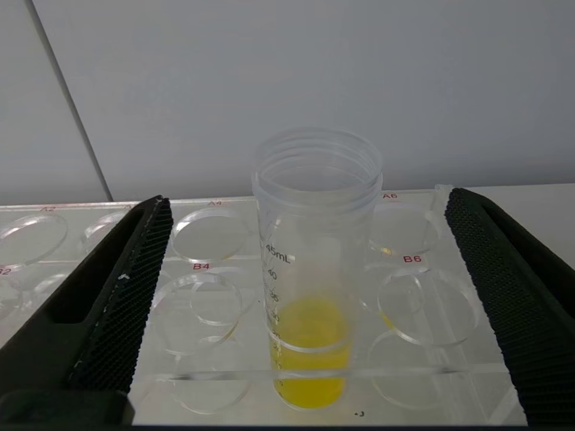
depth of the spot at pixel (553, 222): 25 centimeters
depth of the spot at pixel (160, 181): 29 centimeters
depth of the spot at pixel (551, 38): 24 centimeters
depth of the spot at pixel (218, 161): 28 centimeters
